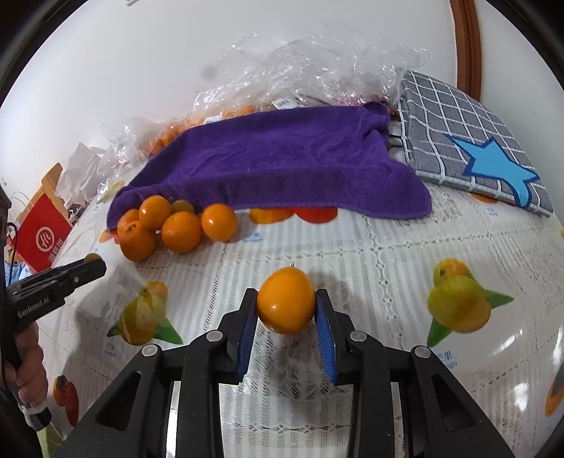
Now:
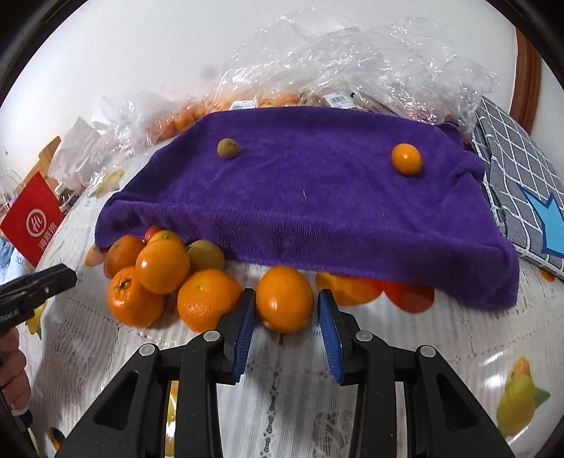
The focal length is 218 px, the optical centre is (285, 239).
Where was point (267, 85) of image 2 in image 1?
[230, 101]
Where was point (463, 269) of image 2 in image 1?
[349, 185]
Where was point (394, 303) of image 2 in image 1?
[303, 219]
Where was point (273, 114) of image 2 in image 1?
[233, 123]
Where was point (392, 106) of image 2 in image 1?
[328, 99]
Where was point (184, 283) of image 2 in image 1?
[166, 219]
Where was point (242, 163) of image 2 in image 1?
[210, 159]
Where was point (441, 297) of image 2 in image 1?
[345, 212]
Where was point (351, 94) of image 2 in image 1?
[295, 97]
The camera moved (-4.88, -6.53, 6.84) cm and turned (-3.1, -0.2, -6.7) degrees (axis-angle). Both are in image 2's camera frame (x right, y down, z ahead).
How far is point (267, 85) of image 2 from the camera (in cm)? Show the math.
Match in image 1: (230, 101)
Lens distortion: too large to triangulate
Estimated depth ≈ 30.5 cm
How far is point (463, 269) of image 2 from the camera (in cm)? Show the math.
Match in image 1: (349, 185)
Lens distortion: too large to triangulate
Estimated depth ≈ 9.8 cm
